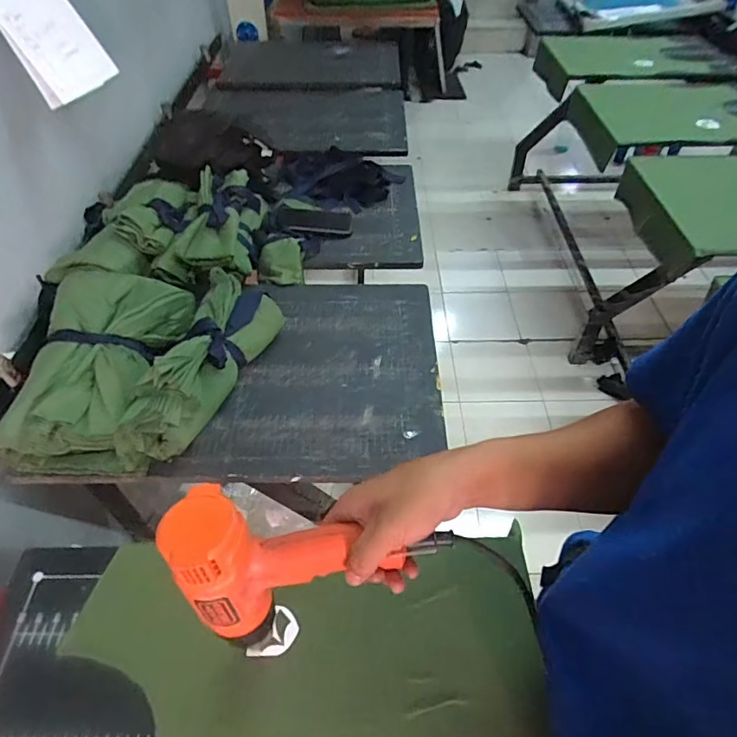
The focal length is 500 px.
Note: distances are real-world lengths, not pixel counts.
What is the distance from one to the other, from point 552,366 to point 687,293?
2.058 feet

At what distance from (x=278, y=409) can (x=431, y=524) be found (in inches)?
15.16

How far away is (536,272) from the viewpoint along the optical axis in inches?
82.17

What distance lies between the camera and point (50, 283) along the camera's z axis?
0.828 metres

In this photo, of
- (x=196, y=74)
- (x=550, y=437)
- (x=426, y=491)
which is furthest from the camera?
(x=196, y=74)

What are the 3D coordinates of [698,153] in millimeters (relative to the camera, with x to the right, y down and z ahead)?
(788, -513, 1188)

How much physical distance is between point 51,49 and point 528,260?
1.783 m

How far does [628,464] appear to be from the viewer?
424 millimetres

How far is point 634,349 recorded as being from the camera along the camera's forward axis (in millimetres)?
1756

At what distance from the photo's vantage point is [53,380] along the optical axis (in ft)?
2.136

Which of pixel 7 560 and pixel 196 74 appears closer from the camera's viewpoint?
pixel 7 560

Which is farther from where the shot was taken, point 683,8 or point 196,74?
point 683,8

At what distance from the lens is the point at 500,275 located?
2.072 metres

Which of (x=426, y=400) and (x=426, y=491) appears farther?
(x=426, y=400)

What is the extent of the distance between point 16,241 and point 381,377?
2.171ft

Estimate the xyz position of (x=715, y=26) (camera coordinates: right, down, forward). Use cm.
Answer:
(114.7, -113.0, 164.2)

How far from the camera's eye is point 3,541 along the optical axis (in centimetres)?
77.0

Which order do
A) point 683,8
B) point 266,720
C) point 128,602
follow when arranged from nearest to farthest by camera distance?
1. point 266,720
2. point 128,602
3. point 683,8

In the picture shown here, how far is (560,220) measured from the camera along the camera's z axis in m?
2.281

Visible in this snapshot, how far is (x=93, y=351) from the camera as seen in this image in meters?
0.691

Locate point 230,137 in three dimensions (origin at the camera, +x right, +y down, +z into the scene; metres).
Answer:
(-0.283, -0.475, 1.021)

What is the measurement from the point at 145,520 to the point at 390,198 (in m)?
0.855

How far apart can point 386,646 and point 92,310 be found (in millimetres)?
612
